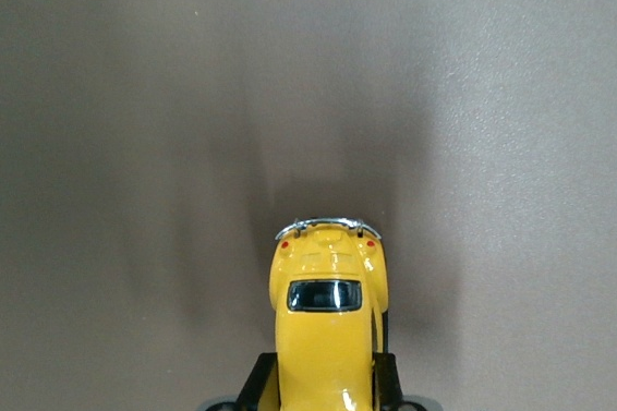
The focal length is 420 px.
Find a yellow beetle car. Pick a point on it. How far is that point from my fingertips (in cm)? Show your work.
Where the fingertips would meet: at (325, 377), depth ~ 16.4 cm
Yellow beetle car: at (328, 280), depth ~ 14.5 cm
Ahead = object depth - fingertip depth = 14.5 - 16.4 = -1.9 cm
Right of the fingertips ~ 0.2 cm
Down from the fingertips ~ -4.0 cm
Total distance = sqrt(ahead**2 + right**2 + down**2) = sqrt((-1.9)**2 + 0.2**2 + (-4.0)**2) = 4.4 cm
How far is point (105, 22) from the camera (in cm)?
16.3
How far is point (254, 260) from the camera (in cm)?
18.0
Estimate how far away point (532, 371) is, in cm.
18.3
